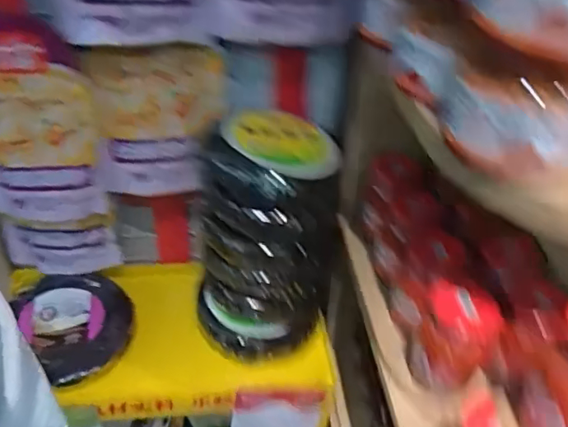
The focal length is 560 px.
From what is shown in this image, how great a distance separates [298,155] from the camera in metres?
0.763

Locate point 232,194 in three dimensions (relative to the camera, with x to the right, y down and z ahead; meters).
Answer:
(-0.071, -0.027, 0.767)

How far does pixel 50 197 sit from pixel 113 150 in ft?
0.386

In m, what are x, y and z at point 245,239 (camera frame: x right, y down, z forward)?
(-0.054, 0.036, 0.787)

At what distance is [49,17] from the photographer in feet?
2.364

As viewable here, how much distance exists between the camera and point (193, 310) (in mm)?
1023

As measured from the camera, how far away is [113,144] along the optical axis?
84.3 cm

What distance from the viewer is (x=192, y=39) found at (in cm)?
77.9

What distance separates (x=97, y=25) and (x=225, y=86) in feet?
0.666

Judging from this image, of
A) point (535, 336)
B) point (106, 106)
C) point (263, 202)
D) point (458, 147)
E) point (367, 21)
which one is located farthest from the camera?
point (106, 106)

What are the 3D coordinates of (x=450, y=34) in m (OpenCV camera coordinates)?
(0.137, -0.147, 0.461)

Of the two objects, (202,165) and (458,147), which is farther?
(202,165)

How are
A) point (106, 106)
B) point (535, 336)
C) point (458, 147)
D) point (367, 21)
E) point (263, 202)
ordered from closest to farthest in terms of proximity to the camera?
point (458, 147) < point (535, 336) < point (367, 21) < point (263, 202) < point (106, 106)

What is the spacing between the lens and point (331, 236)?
82.5 cm

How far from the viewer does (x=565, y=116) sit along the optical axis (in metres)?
0.387

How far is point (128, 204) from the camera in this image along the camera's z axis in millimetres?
974

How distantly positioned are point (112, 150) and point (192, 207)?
23.1cm

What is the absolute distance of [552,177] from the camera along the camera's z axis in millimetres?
406

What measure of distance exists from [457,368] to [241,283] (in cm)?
36.7

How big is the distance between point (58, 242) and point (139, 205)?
146 millimetres

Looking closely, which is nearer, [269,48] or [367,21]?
[367,21]

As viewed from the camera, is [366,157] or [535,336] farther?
[366,157]

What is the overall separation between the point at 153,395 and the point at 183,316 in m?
0.195
